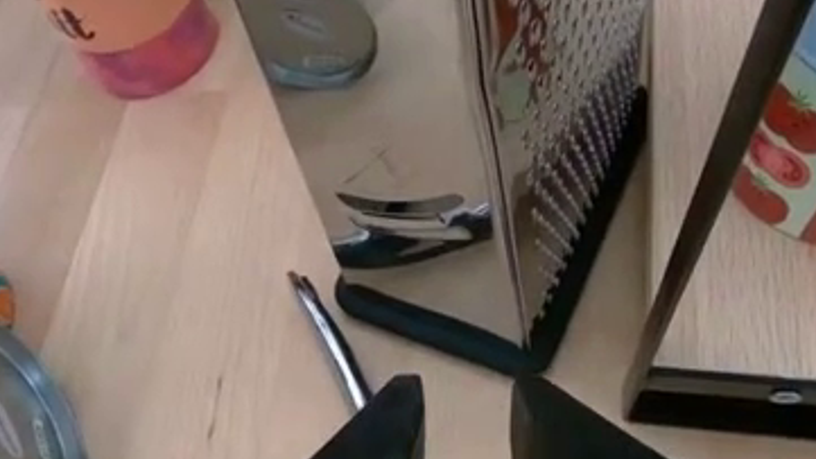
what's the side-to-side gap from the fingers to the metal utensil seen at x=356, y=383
2.3 cm to the left
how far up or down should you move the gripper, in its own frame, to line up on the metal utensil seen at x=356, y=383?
5.6 cm down
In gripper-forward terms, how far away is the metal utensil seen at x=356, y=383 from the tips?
approximately 11.0 cm
